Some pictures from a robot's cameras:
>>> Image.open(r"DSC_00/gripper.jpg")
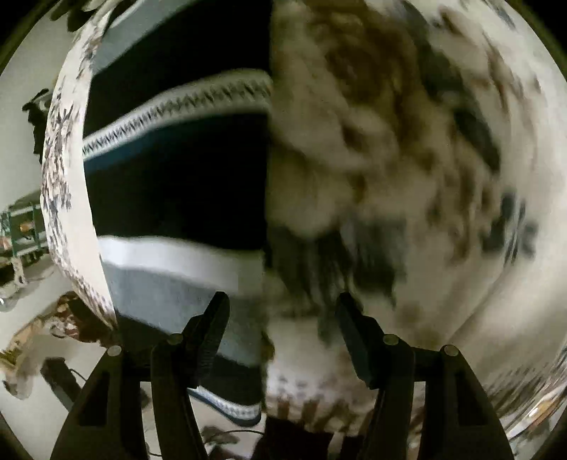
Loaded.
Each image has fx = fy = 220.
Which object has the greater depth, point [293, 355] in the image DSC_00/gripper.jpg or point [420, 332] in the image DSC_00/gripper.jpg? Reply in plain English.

The farther one is point [293, 355] in the image DSC_00/gripper.jpg.

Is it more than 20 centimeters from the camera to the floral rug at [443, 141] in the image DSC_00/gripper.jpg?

no

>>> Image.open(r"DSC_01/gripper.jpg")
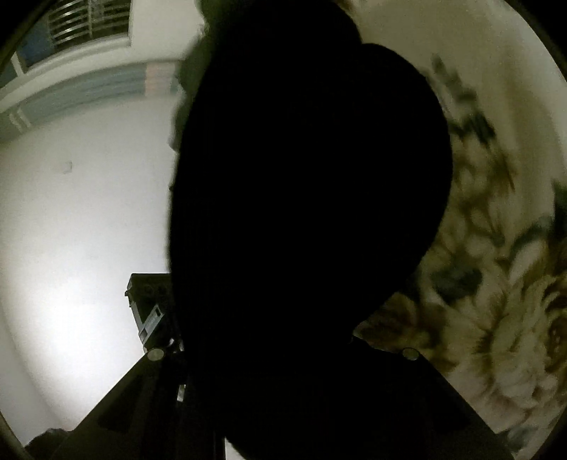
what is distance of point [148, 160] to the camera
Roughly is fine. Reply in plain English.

Somewhere near 145 centimeters.

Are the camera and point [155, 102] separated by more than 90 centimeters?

yes

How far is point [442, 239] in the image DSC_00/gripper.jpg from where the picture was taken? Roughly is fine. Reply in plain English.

About 11 centimeters from the camera.

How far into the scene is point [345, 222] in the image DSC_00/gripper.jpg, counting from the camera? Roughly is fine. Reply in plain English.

Roughly 13 centimeters.

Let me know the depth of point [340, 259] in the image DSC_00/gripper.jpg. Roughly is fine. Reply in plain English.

14 centimeters from the camera.

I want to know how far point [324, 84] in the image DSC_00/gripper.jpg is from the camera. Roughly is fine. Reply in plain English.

Looks like 11 centimeters.

